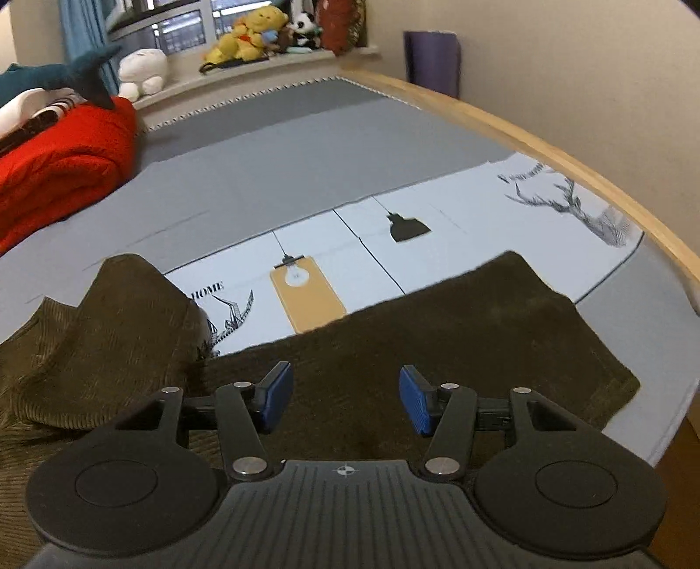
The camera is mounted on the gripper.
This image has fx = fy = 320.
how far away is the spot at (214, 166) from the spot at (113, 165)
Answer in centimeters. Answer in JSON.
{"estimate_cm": 31.1}

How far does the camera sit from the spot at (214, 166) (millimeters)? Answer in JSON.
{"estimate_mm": 676}

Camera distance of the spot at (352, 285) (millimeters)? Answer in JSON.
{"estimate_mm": 382}

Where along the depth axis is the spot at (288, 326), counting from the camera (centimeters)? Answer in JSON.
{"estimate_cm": 34.9}

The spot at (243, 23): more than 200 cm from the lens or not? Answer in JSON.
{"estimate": false}

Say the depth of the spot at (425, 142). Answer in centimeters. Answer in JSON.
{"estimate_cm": 64.7}

